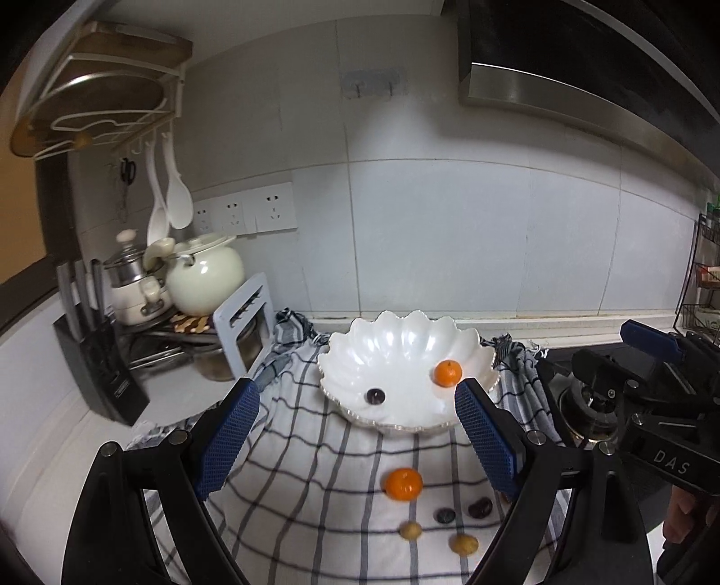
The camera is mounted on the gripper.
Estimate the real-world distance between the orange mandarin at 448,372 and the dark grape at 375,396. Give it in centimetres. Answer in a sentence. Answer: From the orange mandarin at 448,372 to the dark grape at 375,396 it is 12.5 centimeters.
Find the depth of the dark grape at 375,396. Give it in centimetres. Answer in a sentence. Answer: Along the camera's viewing axis, the dark grape at 375,396 is 40.5 centimeters out.
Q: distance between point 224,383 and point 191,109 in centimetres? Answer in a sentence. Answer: Point 224,383 and point 191,109 are 58.5 centimeters apart.
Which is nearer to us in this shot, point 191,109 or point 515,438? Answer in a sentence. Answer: Of point 191,109 and point 515,438, the lower depth value goes to point 515,438.
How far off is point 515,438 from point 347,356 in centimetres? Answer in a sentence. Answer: Taking depth into account, point 347,356 and point 515,438 are 41.6 centimeters apart.
